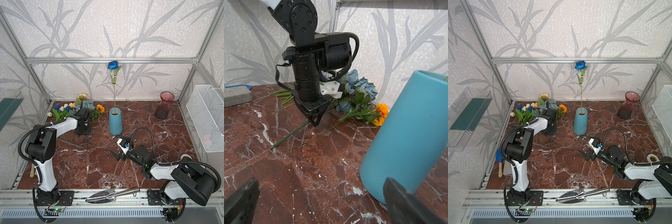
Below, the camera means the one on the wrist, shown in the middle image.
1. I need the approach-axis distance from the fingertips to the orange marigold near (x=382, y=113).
Approx. 33.0 cm
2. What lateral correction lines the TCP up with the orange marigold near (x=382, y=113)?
Right by 22.2 cm
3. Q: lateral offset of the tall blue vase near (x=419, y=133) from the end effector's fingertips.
Right by 13.4 cm
